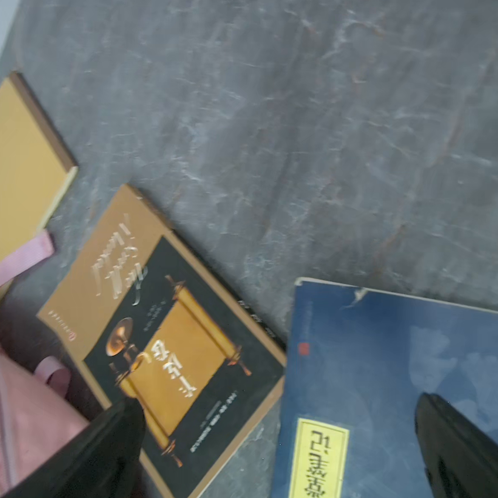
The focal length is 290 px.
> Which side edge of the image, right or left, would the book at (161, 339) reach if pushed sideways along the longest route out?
right
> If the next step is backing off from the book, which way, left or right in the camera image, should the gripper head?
right
